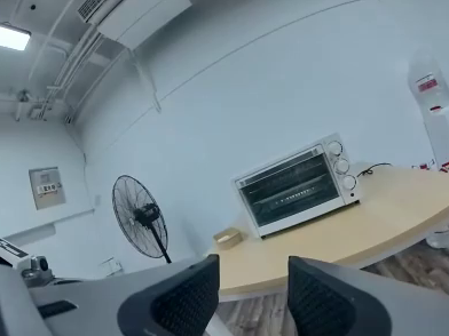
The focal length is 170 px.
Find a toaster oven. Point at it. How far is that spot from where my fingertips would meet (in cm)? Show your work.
Where the fingertips would meet: at (239, 252), depth ≈ 10.7 cm
Toaster oven: at (297, 185), depth ≈ 61.7 cm
Forward = object depth - fingertip depth = 61.7 - 10.7 = 51.0 cm
Right of the fingertips ≈ 18.0 cm
Down from the fingertips ≈ -0.2 cm
Total distance = √(forward² + right² + down²) = √(51.0² + 18.0² + (-0.2)²) = 54.1 cm
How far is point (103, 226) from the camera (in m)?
2.192
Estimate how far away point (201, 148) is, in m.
1.641
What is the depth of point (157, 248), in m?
1.419
